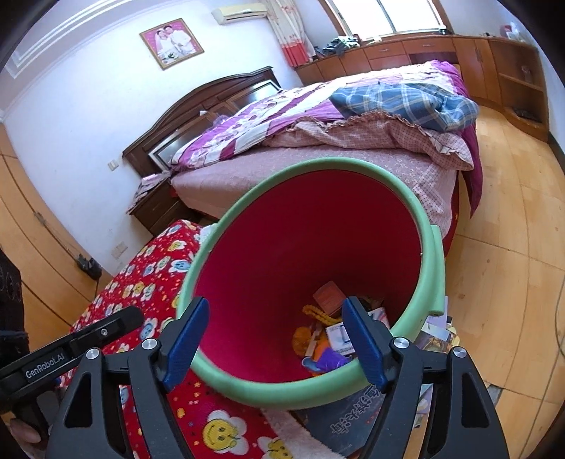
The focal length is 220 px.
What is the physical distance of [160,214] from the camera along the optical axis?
1.66 m

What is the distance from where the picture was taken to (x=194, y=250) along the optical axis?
37.2 centimetres

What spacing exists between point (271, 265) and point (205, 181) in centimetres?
92.1

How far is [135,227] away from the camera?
1805 millimetres

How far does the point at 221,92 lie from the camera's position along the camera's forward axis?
6.474 ft

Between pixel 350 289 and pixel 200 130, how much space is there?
7.017 feet

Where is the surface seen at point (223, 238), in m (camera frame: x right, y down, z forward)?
(-0.068, -0.003, 0.267)

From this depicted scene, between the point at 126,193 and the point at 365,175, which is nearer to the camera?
the point at 365,175

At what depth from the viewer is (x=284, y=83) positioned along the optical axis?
2.47 m

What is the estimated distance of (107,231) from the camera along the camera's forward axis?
1.62 m

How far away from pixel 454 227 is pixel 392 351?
26.23 inches

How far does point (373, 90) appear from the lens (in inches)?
16.92

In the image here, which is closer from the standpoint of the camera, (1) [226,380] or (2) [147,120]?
(1) [226,380]

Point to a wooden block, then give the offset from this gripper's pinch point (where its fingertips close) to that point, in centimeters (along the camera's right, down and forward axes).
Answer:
(328, 297), offset (8.5, 5.7, 22.5)

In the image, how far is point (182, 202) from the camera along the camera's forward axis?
1.75 m

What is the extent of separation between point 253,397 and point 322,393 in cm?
4.1

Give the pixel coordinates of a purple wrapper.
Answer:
(328, 357)

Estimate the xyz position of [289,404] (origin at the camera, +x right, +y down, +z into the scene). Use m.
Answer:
(0.006, 0.090, 0.097)

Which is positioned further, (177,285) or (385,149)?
(385,149)
